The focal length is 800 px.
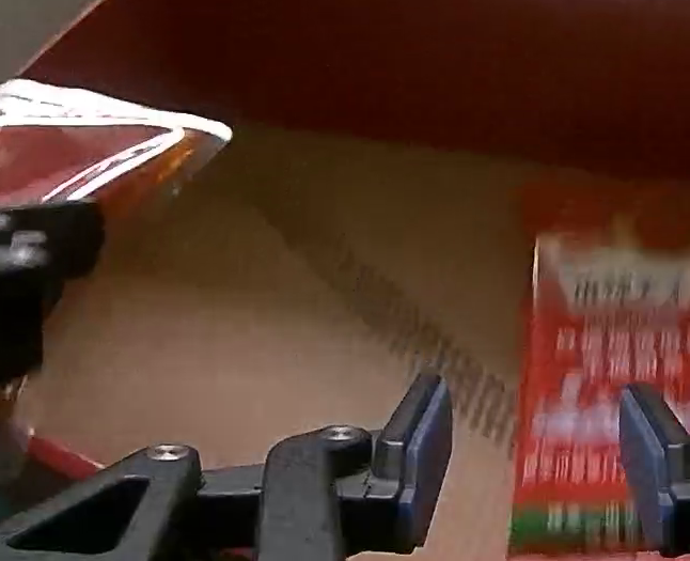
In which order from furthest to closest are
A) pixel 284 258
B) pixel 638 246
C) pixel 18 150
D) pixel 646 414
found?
pixel 284 258 > pixel 638 246 > pixel 18 150 > pixel 646 414

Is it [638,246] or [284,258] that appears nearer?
[638,246]

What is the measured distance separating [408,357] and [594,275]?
5.8cm

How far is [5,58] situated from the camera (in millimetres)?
539

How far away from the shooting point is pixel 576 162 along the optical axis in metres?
0.250

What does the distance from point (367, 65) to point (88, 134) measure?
103mm

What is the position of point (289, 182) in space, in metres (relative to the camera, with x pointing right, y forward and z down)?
(-0.020, 0.279, -0.034)

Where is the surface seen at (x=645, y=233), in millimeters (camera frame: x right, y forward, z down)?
(88, 223, -13)

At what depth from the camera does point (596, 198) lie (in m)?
0.238

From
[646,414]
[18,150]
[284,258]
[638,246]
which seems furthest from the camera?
[284,258]

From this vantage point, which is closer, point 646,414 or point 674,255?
point 646,414

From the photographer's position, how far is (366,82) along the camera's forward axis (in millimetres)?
268

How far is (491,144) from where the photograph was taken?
262 mm

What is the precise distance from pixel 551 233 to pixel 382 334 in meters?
0.059

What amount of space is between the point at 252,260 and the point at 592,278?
0.109 m

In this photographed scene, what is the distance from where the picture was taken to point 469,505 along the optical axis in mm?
194

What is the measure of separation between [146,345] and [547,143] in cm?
14.6

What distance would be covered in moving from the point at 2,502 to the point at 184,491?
6.61 inches

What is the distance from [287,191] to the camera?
277mm

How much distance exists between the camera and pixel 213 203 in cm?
27.9

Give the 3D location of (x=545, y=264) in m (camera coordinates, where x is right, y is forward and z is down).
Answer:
(0.057, 0.223, -0.004)

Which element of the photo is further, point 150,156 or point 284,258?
point 284,258

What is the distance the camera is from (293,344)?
0.238 m
